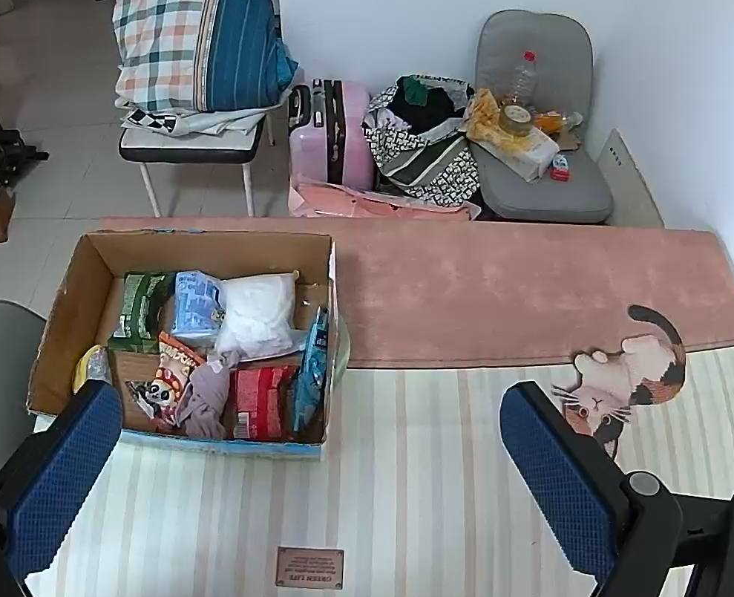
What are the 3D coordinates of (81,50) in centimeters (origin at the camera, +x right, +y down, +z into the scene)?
(-178.4, -155.9, 216.7)

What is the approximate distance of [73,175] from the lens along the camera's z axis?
1634 millimetres

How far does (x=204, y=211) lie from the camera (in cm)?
158.9

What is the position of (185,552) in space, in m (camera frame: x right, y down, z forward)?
(-0.197, 0.301, 0.441)

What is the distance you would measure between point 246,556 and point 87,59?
9.363 ft

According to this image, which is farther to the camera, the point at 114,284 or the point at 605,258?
the point at 605,258

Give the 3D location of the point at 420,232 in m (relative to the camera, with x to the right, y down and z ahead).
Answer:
(0.082, -0.099, 0.692)

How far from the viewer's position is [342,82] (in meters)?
1.265

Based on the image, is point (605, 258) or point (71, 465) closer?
point (71, 465)

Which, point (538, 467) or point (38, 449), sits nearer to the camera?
point (38, 449)

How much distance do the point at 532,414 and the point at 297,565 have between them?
0.457 m

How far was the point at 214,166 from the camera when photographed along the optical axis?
1.708 m

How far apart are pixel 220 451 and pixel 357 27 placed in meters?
1.156

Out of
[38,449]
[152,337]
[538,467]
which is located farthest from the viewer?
[152,337]

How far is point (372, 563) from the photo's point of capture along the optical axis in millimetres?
461

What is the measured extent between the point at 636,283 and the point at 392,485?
20.26 inches

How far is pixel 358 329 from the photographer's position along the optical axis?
0.606 meters

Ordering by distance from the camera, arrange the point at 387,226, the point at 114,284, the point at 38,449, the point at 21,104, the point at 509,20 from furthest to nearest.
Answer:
the point at 21,104, the point at 509,20, the point at 387,226, the point at 114,284, the point at 38,449

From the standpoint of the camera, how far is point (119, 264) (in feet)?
1.886

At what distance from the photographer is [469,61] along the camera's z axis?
1.223m

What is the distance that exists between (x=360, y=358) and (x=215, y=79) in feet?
3.003

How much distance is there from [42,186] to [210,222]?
5.009 ft

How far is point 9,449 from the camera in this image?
1.508 feet
